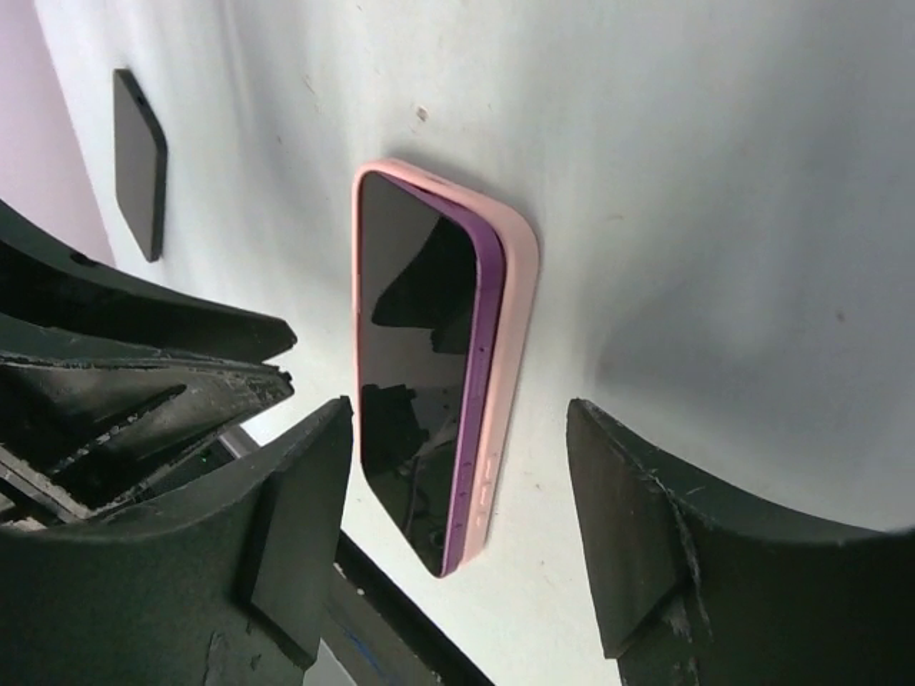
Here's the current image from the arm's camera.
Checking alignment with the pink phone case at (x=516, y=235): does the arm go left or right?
right
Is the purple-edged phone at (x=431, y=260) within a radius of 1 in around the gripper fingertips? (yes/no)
no
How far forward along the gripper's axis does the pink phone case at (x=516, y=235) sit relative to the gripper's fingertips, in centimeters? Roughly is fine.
4 cm
